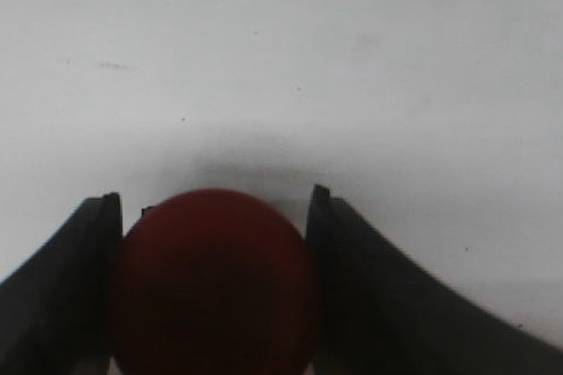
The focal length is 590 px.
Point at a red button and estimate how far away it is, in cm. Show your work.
Pixel: (216, 294)
Opposite edges: (109, 304), (317, 304)
Size in the image = 317 − 109 = 208 px
True size ≈ 3.6 cm
Distance from the camera = focal length × true size / size in the image = 590 × 3.6 / 208 = 10.2 cm
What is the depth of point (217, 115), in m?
0.19
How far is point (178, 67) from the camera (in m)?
0.19
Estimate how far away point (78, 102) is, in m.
0.19
